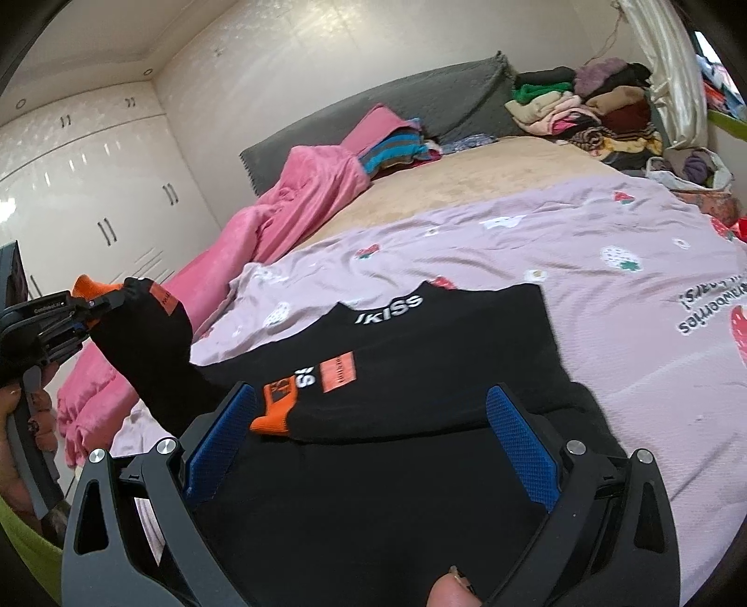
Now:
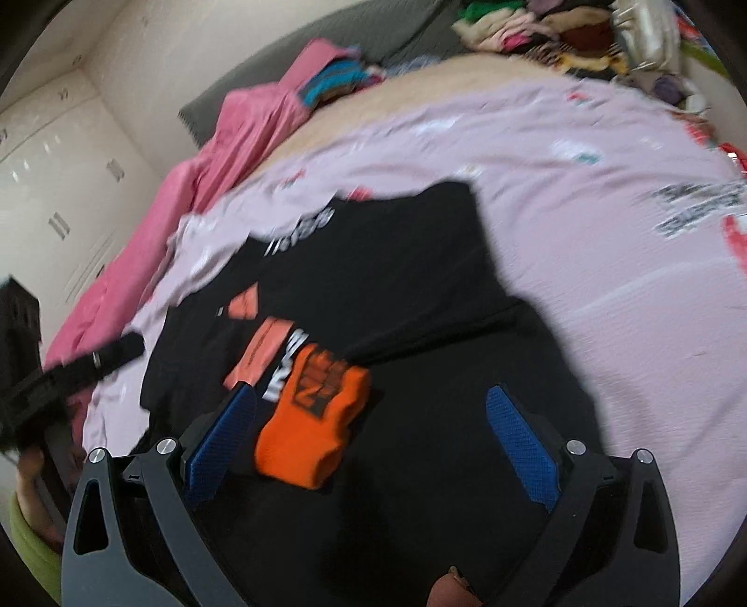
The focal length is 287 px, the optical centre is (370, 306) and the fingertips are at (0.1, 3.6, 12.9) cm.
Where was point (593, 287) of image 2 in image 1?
[626, 377]
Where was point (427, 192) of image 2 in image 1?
[505, 291]
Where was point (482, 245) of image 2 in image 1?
[548, 344]
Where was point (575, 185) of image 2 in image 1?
[621, 291]
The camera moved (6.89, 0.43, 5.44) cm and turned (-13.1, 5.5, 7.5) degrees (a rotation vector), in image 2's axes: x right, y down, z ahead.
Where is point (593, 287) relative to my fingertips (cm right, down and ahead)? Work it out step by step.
Same point in image 1: (626, 377)
Lens distortion: too large to triangulate
Estimated depth ≈ 15.0 cm
Right of the camera ≈ 15.0 cm
Down from the camera ≈ -1.3 cm
From the fingertips = (right, down, depth) - fingertips = (15.0, -1.3, 15.0) - (0.1, 3.6, 12.9) = (14.9, -4.9, 2.1) cm
Between the fingers? no
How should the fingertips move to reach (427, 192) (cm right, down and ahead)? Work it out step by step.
Same point in image 1: (505, 291)
Lens distortion: too large to triangulate
Estimated depth ≈ 27.2 cm
Right of the camera ≈ 5.7 cm
Down from the camera ≈ -11.6 cm
From the fingertips = (right, down, depth) - fingertips = (5.7, -11.6, 27.2) - (0.1, 3.6, 12.9) = (5.6, -15.2, 14.3) cm
Between the fingers? no
